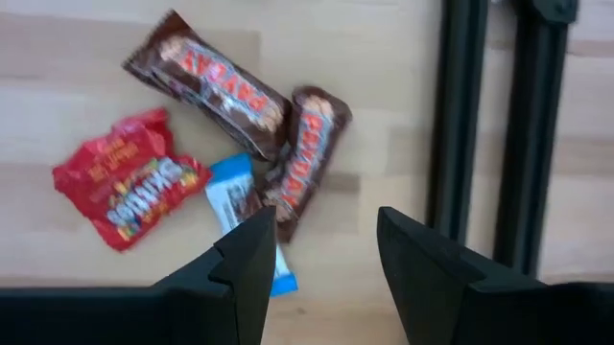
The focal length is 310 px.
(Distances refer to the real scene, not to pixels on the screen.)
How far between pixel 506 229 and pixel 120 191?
0.25 m

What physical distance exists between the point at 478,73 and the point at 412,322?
169 mm

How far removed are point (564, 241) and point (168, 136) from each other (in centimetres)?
28.4

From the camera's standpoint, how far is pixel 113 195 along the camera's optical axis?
18.5 cm

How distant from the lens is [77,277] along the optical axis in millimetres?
200

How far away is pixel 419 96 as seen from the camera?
0.677 ft

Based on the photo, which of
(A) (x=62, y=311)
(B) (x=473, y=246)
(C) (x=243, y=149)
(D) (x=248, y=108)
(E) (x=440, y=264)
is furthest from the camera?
(B) (x=473, y=246)

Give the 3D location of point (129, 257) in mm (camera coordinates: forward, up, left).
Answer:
(202, -56, 115)

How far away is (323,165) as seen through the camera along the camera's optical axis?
18.7 centimetres

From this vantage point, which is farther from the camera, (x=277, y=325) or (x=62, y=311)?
(x=277, y=325)

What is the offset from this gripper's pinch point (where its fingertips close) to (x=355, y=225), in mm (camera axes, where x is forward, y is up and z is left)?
(104, -19, -23)

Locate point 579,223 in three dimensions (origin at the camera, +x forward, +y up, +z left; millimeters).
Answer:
(226, -38, -200)

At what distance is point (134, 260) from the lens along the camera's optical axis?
0.20 metres

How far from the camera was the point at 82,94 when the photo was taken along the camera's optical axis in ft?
0.62

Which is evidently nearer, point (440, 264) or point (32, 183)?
point (440, 264)

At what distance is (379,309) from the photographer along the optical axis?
0.727 feet

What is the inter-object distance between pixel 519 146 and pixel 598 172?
0.249 ft

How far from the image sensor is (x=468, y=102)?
19.4cm

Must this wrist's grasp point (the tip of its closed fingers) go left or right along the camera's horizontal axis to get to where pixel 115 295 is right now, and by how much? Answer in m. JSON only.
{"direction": "left", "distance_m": 0.032}

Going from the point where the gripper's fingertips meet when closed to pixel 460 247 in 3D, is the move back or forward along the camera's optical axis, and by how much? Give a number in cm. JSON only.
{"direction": "back", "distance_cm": 3.5}

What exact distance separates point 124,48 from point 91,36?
1.9cm

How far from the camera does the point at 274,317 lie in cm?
21.6

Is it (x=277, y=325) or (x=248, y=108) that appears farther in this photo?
(x=277, y=325)

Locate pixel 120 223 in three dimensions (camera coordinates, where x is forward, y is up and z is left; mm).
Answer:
(191, -32, 114)

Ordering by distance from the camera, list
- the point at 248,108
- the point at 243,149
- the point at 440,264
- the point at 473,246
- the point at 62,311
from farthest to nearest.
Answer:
the point at 473,246 → the point at 243,149 → the point at 248,108 → the point at 440,264 → the point at 62,311

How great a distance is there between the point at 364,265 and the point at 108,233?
0.17m

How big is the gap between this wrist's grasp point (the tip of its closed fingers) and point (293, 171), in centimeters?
7.9
